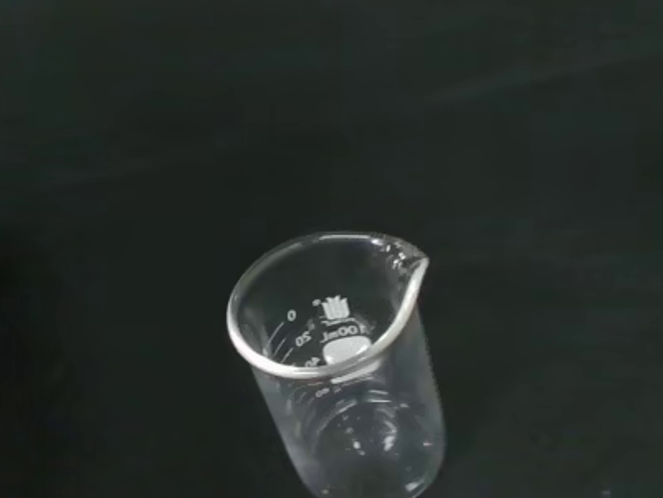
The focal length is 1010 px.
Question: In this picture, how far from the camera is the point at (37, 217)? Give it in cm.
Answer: around 45.6 centimeters

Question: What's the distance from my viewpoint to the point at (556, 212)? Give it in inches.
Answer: around 15.4 inches

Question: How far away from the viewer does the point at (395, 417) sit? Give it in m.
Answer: around 0.297 meters

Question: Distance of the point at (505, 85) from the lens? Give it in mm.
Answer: around 453 millimeters

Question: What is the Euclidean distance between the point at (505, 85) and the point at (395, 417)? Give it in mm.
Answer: around 207 millimeters

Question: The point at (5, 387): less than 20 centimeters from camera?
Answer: no

